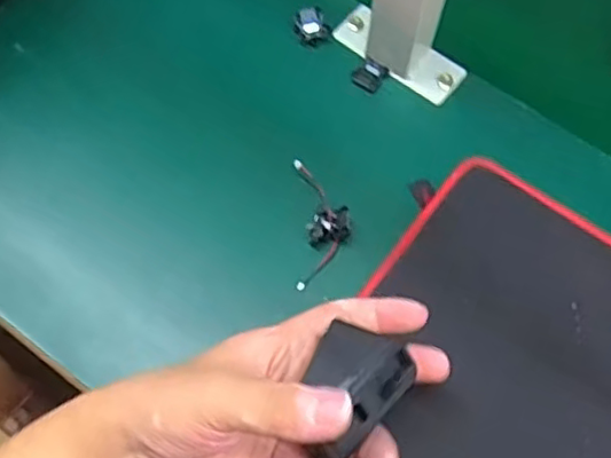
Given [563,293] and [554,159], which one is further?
[554,159]

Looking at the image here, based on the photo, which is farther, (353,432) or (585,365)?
(585,365)

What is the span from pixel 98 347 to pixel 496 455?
0.261m

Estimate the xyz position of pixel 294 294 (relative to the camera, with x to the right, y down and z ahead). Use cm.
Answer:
(-0.7, 4.3, 46.5)

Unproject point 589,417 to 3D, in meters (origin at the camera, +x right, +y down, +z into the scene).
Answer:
(0.177, 0.118, 0.437)

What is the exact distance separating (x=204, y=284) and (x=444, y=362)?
0.168 meters

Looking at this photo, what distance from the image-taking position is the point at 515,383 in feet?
1.481

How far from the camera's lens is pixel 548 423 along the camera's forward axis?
0.440 m

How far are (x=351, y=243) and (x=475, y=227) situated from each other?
0.282 feet

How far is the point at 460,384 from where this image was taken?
0.454 meters

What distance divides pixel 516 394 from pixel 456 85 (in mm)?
226

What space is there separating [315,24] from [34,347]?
0.984 ft

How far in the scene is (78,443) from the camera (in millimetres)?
342

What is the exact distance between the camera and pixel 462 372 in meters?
0.456

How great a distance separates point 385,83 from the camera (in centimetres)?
51.8

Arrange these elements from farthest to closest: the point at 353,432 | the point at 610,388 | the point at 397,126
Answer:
the point at 397,126, the point at 610,388, the point at 353,432

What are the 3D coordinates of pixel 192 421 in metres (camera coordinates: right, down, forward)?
(-0.051, 0.087, 0.320)

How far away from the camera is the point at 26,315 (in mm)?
470

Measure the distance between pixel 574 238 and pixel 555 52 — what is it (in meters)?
0.199

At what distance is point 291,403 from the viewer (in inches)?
11.94

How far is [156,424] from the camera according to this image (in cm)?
32.6

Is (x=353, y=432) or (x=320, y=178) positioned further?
(x=320, y=178)

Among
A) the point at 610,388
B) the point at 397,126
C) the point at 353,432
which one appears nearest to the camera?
the point at 353,432
